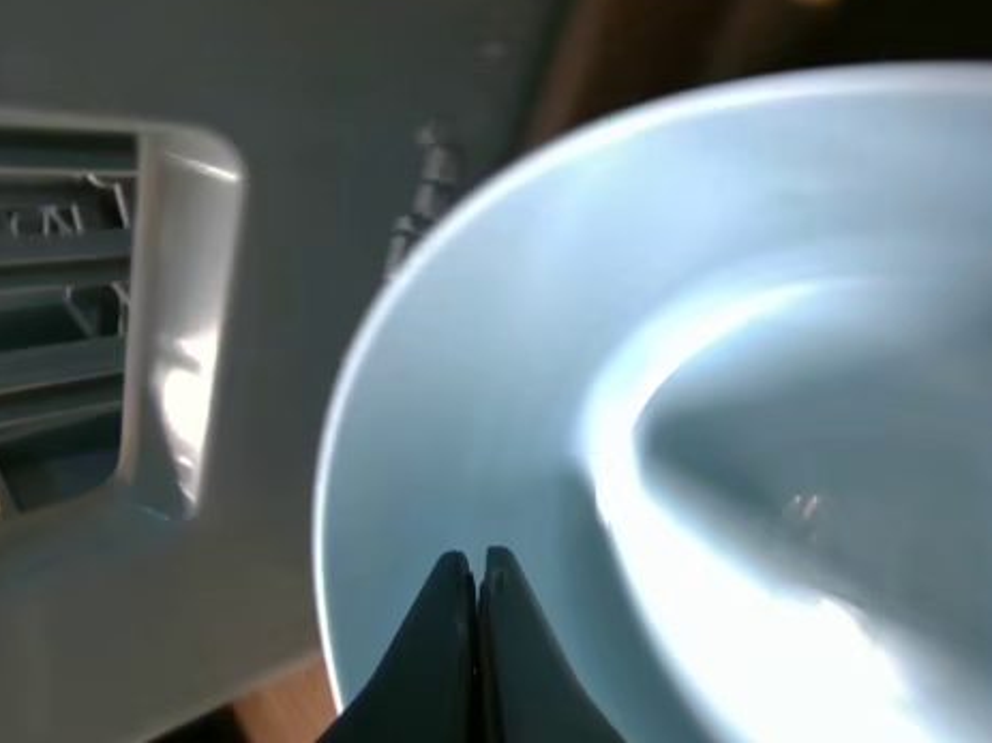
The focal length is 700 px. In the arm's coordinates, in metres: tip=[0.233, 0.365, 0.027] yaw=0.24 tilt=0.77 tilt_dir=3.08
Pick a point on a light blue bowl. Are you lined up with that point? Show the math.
Light blue bowl: at (753, 375)
Spot straight below the gripper: (557, 553)
Error right in the image ≈ 0.024 m
Error up in the image ≈ 0.031 m
Image right, in the arm's axes = (cos(yaw), sin(yaw)) = (cos(0.24), sin(0.24)) = (0.971, 0.238)
Image up, in the arm's axes = (-sin(yaw), cos(yaw)) = (-0.238, 0.971)
Move = error right * image right + error up * image up = 0.024 * (0.971, 0.238) + 0.031 * (-0.238, 0.971) = (0.016, 0.036) m
New position = tip + move = (0.233, 0.365) + (0.016, 0.036) = (0.249, 0.401) m
Distance to move = sqrt(0.016^2 + 0.036^2) = 0.039 m
Lined up (within 0.02 m)? 0.039 >= 0.02, so no
